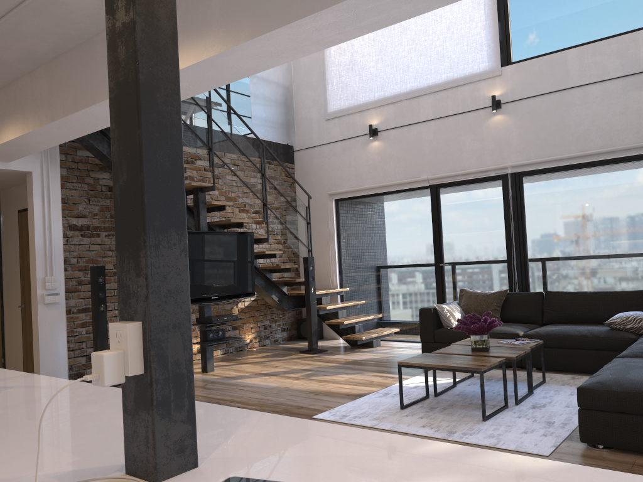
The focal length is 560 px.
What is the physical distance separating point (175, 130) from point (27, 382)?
1493mm

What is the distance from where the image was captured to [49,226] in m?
5.56

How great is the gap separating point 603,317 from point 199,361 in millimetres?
4478

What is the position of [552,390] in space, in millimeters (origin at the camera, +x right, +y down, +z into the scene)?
(1826, 1110, 4395)

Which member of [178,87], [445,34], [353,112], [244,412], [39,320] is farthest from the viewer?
[353,112]

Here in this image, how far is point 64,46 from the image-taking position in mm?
3781

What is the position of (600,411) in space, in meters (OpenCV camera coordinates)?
(1.51, 0.88, 3.01)

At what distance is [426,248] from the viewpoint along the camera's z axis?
23.8 feet

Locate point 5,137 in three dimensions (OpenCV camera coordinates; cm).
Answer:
(-254, -91, 448)

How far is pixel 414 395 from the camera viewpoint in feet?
14.6

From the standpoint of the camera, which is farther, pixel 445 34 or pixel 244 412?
pixel 445 34

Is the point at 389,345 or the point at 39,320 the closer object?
the point at 39,320

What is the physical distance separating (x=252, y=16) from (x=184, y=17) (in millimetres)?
536

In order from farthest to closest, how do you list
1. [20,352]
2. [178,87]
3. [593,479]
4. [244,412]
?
[20,352] > [244,412] > [178,87] > [593,479]

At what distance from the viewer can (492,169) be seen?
21.6 feet

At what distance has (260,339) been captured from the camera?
7.76 meters

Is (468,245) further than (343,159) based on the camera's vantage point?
No

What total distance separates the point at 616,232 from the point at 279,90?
16.3 feet

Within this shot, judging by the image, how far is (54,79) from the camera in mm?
3977

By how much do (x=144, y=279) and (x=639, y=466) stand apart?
279cm

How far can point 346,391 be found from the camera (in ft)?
15.6

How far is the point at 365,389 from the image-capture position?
189 inches

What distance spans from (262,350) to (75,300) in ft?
8.41
